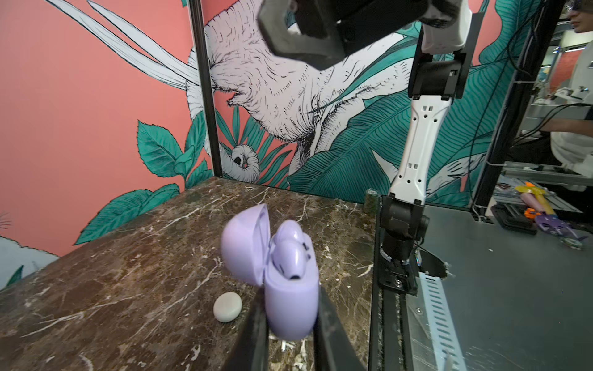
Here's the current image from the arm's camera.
In the actual world, the pale round case located at column 227, row 306 is how far from the lilac charging case located at column 289, row 308? Reply in plain English.
About 36.5 cm apart.
Are the camera and the lilac charging case located at column 289, row 308 separated by more than 20 cm? Reply YES or NO.
NO
Depth reading at the pale round case located at column 227, row 306? Reply in plain English.
Depth: 37.2 cm.
Which one is more distant from the lens: the spot at column 479, row 287 or the spot at column 320, row 49? Reply in plain English.
The spot at column 479, row 287, I'd say.
Guess how far the spot at column 50, row 23 is from the lens. Reply in plain English.
That's 48.4 cm.
